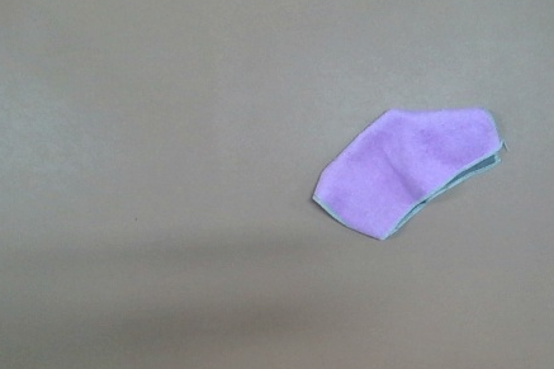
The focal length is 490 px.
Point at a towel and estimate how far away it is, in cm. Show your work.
Pixel: (407, 171)
Opposite edges: (329, 214), (481, 109)
Size in pixels = √((481 - 329)² + (214 - 109)²) = 185 px
Real size ≈ 22.7 cm
Distance = focal length · real size / size in pixels = 490 · 22.7 / 185 = 60.1 cm
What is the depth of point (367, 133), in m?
0.603
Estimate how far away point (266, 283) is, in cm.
63.9
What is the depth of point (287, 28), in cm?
58.4
